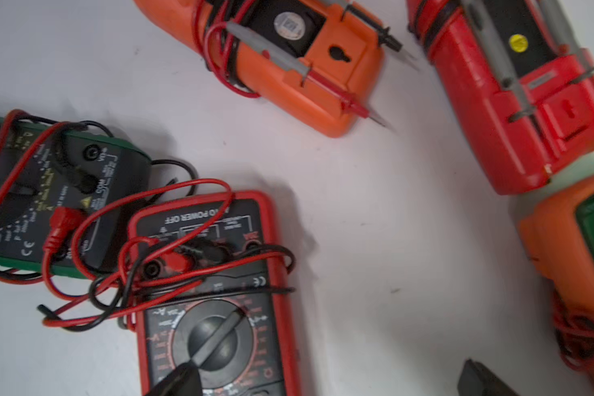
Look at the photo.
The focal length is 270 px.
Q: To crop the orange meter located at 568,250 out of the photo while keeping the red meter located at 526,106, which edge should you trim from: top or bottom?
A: Bottom.
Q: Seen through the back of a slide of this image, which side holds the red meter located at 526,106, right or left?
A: Left.
